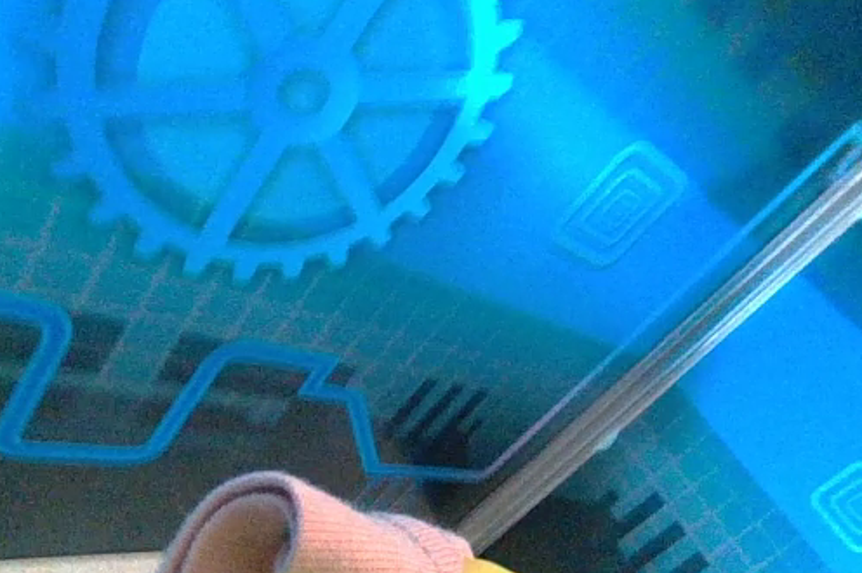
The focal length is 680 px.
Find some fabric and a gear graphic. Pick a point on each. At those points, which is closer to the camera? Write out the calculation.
Fabric: pixel (407, 570), depth ≈ 7.4 cm
Gear graphic: pixel (299, 92), depth ≈ 39.7 cm
Comparison: 7.4 < 39.7
Answer: fabric
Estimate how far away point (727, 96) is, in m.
0.57
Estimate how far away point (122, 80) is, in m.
0.35
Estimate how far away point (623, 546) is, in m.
0.86
